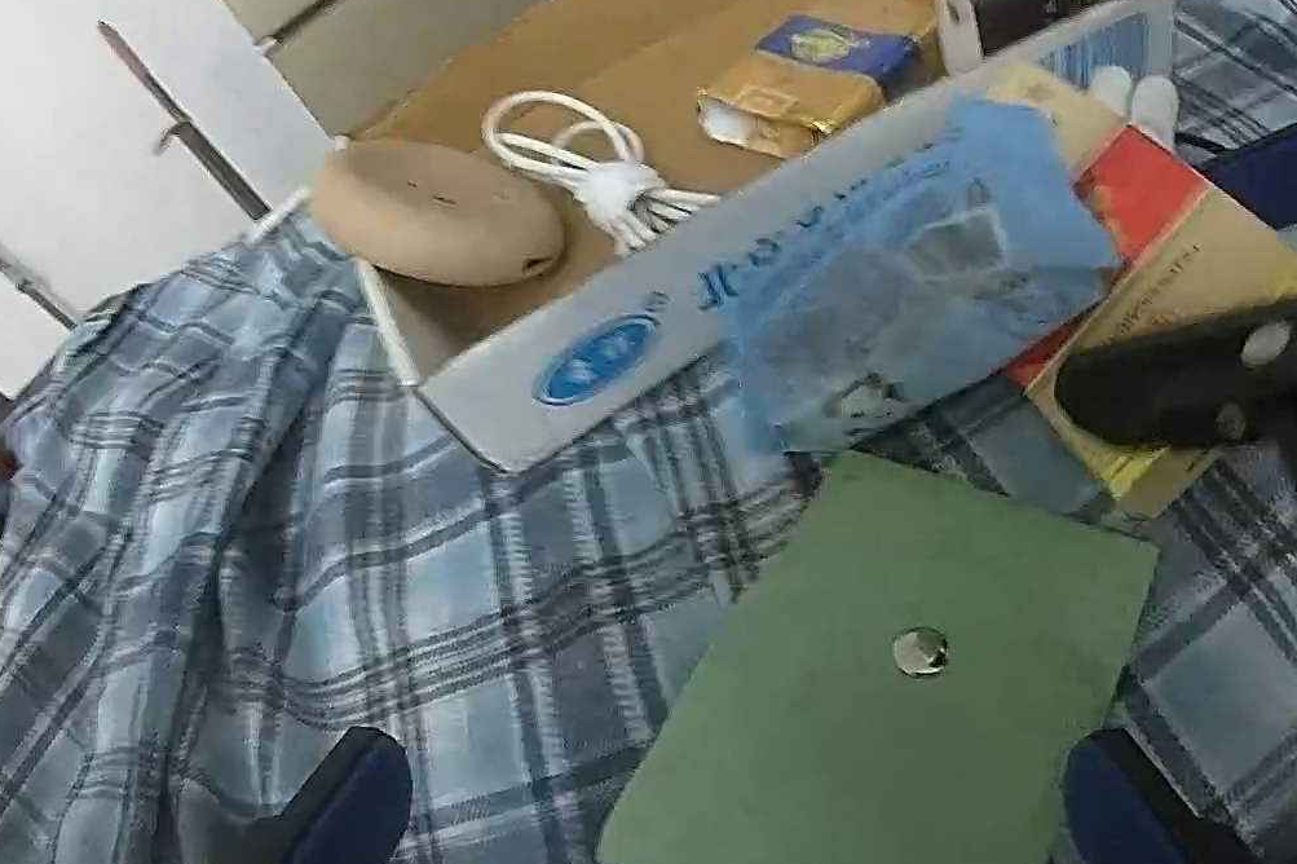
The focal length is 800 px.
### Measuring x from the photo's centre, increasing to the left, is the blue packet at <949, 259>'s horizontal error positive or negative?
negative

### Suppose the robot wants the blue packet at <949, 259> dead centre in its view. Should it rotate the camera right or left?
right

